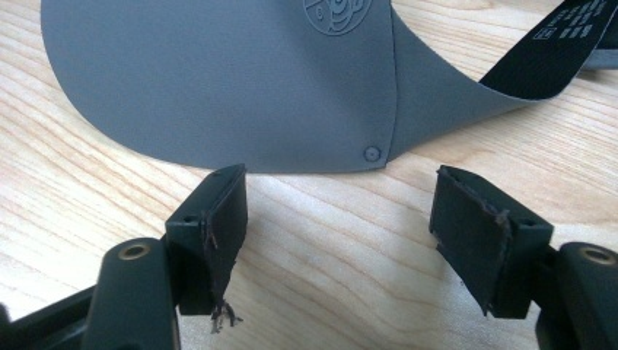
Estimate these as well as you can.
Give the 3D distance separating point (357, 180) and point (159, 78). 8.2 centimetres
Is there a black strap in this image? Yes
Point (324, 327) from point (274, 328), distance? 1.5 centimetres
